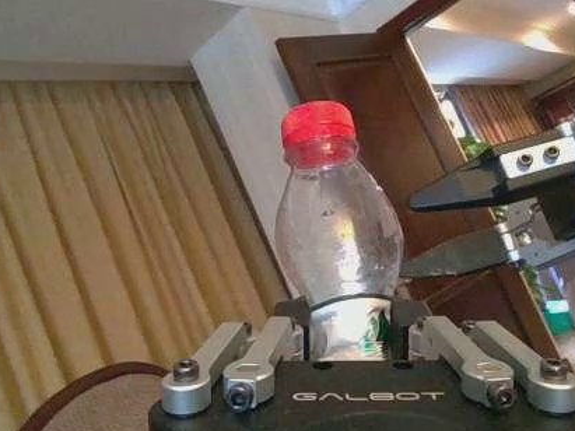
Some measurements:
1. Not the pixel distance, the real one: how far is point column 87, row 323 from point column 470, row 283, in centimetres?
156.4 cm
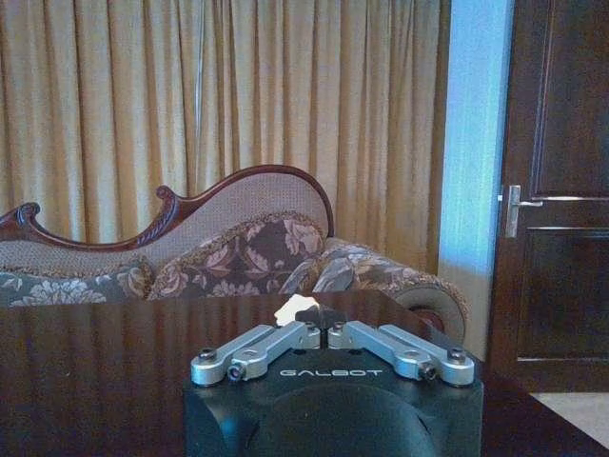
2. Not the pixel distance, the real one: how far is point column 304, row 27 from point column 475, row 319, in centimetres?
193.4 cm
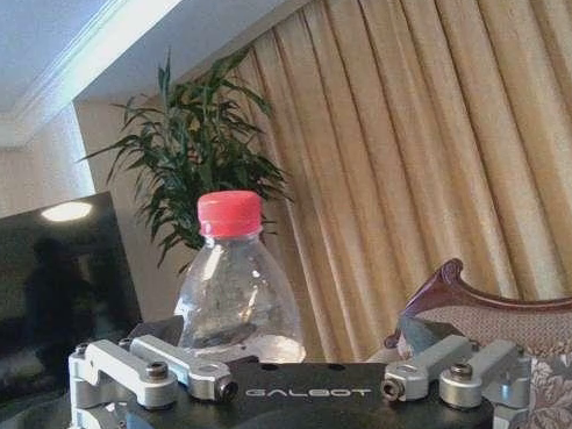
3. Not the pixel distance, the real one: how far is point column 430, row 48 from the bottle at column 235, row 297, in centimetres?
216.7 cm
